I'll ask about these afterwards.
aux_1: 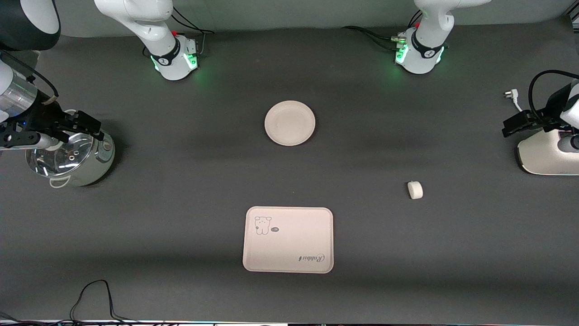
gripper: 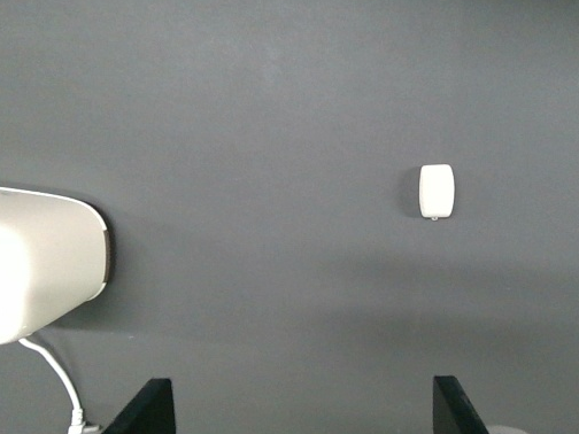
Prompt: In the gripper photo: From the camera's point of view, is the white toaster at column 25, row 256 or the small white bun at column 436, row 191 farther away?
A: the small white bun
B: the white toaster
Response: A: the small white bun

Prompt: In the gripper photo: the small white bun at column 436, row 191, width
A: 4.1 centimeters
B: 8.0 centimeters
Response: A: 4.1 centimeters

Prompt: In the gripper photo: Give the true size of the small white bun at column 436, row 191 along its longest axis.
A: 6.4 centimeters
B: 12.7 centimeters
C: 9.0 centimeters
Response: A: 6.4 centimeters

